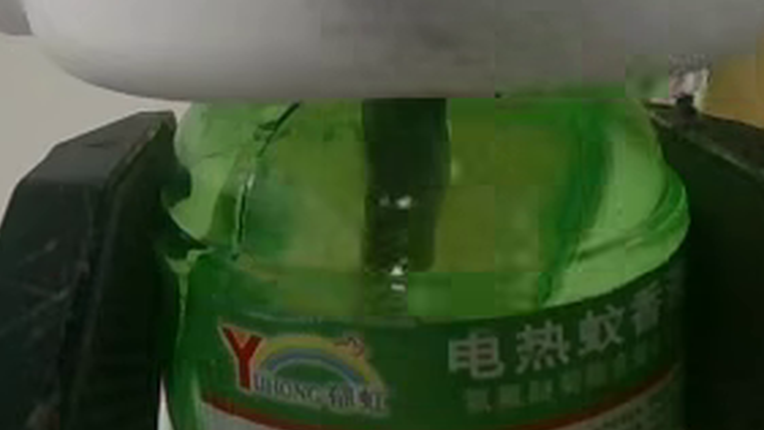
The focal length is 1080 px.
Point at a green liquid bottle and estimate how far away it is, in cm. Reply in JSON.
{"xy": [425, 406], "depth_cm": 6.8}
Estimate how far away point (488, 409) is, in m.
0.069
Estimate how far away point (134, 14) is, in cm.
6.4
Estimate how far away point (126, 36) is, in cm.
6.7
